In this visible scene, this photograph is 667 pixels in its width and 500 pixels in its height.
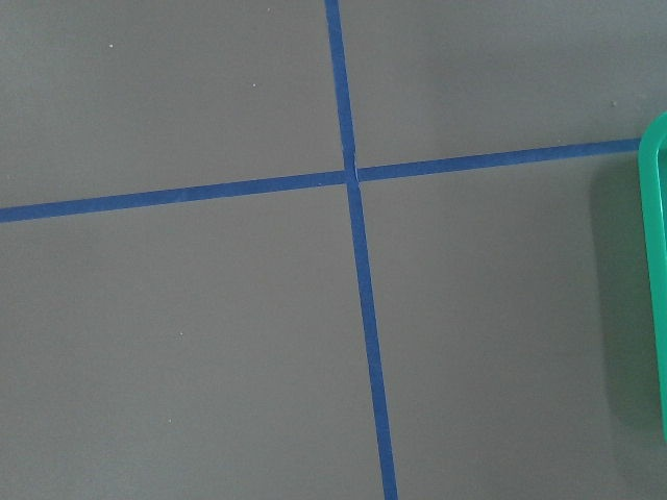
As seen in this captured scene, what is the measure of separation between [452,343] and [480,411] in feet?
0.189

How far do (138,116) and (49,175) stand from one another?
3.04 inches

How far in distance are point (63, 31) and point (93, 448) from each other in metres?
0.306

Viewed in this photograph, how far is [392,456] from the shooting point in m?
0.367

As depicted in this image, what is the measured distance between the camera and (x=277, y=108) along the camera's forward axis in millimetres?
359

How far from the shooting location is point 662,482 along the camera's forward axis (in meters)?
0.379

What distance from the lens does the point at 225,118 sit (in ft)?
1.171

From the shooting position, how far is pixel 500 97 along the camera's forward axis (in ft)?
1.207

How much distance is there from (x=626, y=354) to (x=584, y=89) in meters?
0.209

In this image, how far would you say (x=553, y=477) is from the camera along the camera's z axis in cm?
37.4

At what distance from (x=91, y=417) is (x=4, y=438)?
0.211ft

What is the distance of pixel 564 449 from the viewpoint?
374mm

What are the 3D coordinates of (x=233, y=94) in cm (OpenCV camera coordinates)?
(-7.3, -11.7, 35.7)

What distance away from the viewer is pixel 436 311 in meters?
0.367

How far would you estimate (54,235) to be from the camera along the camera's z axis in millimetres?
351

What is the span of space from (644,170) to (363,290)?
0.711 ft

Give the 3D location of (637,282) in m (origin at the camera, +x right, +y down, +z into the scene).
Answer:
(0.236, 0.024, 0.375)

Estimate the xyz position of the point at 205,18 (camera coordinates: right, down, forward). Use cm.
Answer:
(-9.4, -17.2, 35.5)

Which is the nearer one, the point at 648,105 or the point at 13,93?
the point at 13,93
